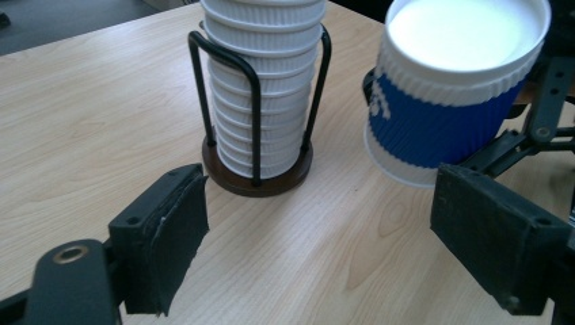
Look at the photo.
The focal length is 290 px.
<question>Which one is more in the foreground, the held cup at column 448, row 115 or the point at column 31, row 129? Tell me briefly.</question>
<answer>The held cup at column 448, row 115, by the look of it.</answer>
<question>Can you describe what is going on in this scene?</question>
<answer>A stack of white ribbed cups sits in a black wire holder with a dark round base on a light wood-grain table. To the right, a blue and white cup is tilted above the table beside black mechanical parts that appear to be holding it. Two dark gripper fingers reach in from the lower left and lower right.</answer>
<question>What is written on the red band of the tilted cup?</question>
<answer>The band is blue, not red, and its white marking isn't readable.</answer>
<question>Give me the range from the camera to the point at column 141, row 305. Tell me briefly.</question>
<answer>The point at column 141, row 305 sits about 2.7 in away.</answer>
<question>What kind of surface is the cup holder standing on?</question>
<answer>A light wood-grain tabletop</answer>
